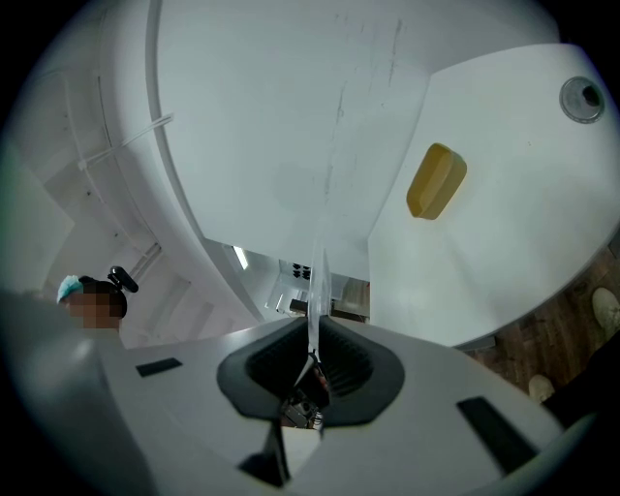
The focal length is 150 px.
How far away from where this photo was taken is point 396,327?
1.112 feet

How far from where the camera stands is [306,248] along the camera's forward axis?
1.01m

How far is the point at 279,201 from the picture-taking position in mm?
777

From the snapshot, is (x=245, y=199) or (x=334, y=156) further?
(x=245, y=199)

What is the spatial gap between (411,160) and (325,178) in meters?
0.36

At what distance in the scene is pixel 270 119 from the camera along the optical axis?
0.48 meters

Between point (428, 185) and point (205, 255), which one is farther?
point (205, 255)

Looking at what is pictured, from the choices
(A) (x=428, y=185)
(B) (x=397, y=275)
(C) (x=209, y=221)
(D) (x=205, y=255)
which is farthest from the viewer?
(D) (x=205, y=255)

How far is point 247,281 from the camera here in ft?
13.33

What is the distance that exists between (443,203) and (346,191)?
0.46 meters

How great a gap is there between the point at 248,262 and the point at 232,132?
385.6 centimetres

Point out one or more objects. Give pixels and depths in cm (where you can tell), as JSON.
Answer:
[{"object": "shallow yellow dish", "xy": [434, 181], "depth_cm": 27.8}, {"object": "small round metal fitting", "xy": [581, 99]}]

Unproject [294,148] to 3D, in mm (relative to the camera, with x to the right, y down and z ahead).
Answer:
(-73, -419, 557)

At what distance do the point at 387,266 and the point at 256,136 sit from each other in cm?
77.1

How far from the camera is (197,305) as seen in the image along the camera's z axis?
314.4 cm

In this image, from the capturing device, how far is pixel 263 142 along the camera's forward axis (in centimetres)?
55.9

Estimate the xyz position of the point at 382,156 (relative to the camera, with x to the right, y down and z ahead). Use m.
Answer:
(0.281, -0.356, 0.492)

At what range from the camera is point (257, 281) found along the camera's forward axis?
175.98 inches
